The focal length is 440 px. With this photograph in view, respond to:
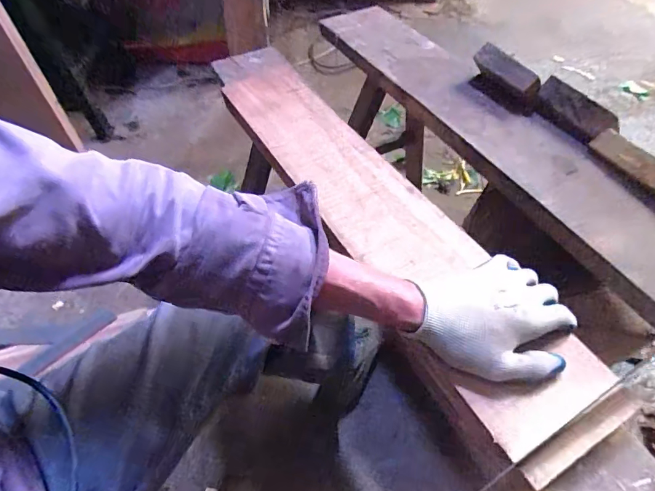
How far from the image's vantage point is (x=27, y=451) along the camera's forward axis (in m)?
0.41

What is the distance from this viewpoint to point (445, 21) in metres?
1.95

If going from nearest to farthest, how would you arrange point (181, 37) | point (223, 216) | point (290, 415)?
point (223, 216) → point (290, 415) → point (181, 37)

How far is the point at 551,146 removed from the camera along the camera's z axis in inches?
26.36

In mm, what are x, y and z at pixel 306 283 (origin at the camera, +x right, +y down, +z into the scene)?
(-17, 30, 354)

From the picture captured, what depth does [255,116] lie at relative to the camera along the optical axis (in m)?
0.67

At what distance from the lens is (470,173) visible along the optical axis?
1.33 meters

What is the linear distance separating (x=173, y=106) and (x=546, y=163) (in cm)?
131.9

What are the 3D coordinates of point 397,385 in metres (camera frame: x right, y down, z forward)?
(0.138, 0.275, 0.866)

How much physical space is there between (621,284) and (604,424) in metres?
0.23

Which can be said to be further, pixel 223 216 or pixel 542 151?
pixel 542 151

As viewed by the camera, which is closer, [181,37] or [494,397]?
[494,397]

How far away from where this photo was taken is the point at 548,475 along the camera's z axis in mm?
353

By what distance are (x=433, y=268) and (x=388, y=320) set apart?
0.371 ft

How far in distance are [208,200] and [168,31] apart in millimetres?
1395

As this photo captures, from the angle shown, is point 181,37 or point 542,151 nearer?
point 542,151

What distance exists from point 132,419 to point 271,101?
48.5cm

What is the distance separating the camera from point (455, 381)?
0.40 metres

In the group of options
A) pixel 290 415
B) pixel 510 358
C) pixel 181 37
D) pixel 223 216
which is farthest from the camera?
pixel 181 37

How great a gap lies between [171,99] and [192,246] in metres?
1.41

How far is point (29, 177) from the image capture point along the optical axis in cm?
26.0

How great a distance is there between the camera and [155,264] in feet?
1.07

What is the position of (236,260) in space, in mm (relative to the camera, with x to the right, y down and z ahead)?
(-71, 12, 345)
